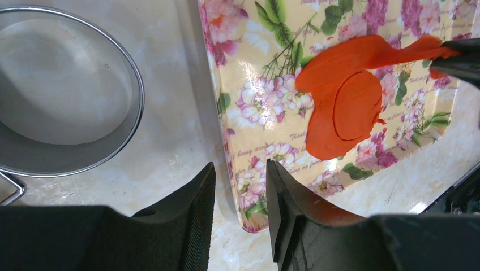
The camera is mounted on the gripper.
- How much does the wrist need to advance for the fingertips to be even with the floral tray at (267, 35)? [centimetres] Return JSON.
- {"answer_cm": 7.9}
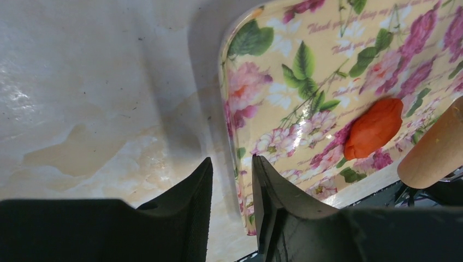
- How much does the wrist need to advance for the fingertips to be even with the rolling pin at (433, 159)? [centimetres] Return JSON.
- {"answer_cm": 1.6}
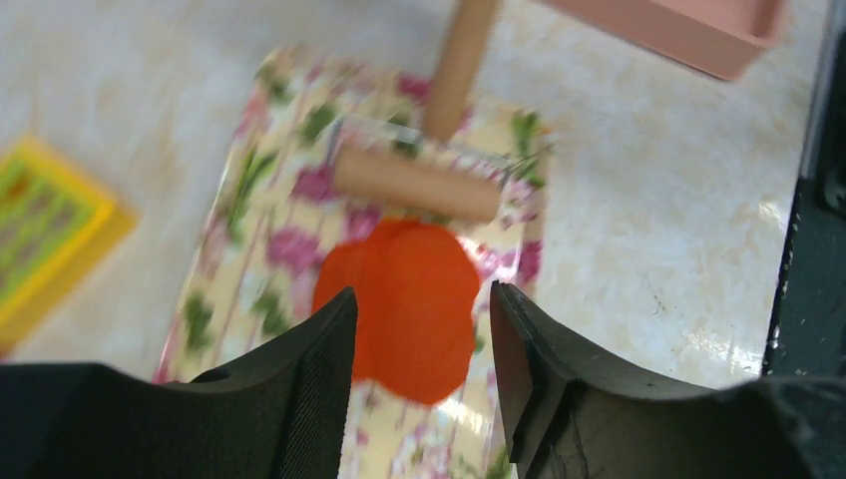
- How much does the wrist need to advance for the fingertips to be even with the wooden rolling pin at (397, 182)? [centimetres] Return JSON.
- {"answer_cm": 11.6}
